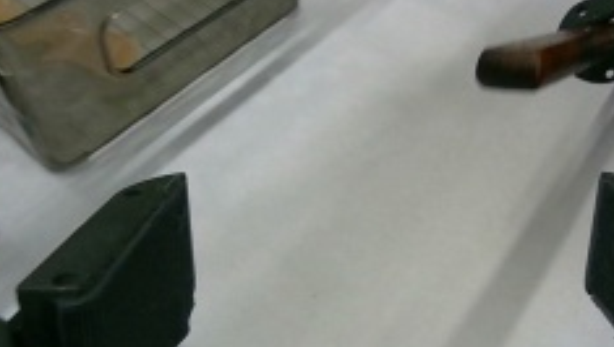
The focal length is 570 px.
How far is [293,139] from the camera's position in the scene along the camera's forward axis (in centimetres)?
24.8

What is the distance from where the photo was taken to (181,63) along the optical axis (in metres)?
0.242

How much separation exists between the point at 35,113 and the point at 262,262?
9.5 centimetres

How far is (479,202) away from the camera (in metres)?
0.235

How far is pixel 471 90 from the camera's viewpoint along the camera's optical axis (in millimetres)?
272

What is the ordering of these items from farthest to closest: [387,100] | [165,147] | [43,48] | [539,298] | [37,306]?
[387,100] → [165,147] → [539,298] → [43,48] → [37,306]

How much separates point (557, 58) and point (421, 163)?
0.325 ft

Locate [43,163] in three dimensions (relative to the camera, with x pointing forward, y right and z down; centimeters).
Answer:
(22.7, -10.2, -0.4)

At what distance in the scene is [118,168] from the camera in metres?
0.234

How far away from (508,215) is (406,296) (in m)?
0.060

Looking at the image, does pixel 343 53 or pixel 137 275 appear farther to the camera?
pixel 343 53

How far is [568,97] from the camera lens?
0.899 ft

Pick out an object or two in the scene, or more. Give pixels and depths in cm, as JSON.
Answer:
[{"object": "fork handle", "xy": [539, 58], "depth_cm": 14.1}]

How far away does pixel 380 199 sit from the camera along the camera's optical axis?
0.766ft

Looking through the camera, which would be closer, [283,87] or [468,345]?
[468,345]

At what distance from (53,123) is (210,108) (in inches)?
2.66

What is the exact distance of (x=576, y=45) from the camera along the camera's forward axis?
0.164 meters

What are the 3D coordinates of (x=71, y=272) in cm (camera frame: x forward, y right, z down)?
(7.0, -2.8, 1.2)
